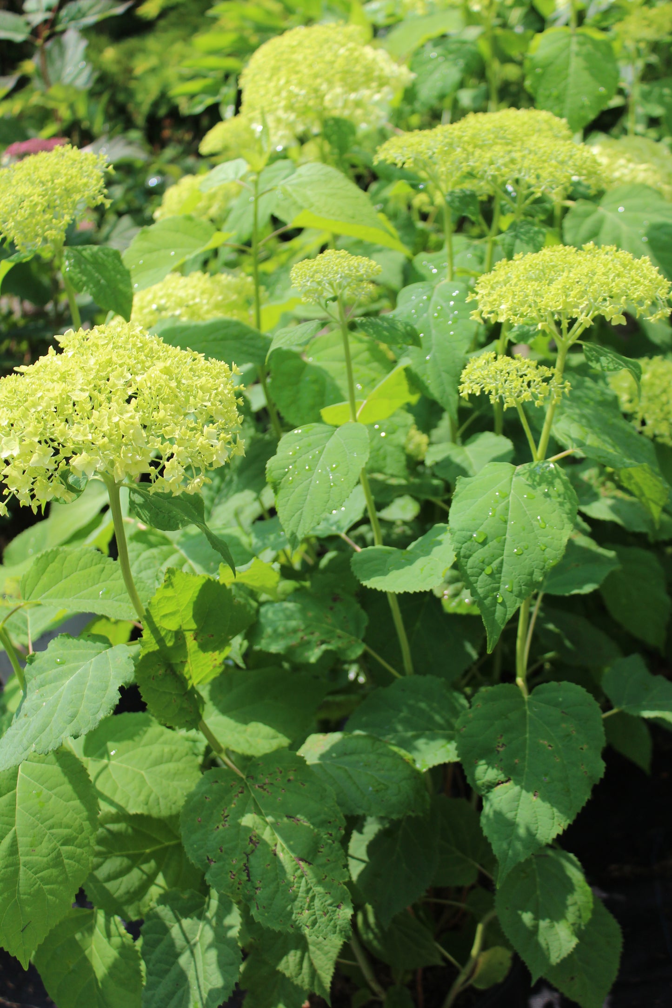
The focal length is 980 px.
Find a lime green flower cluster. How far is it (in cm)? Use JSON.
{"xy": [499, 155], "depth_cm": 66.8}
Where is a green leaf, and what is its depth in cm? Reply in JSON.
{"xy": [530, 763], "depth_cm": 60.2}
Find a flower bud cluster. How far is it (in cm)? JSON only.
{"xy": [195, 298], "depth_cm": 77.9}
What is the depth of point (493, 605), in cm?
55.2
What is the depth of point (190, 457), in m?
0.53
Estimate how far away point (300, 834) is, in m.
0.58
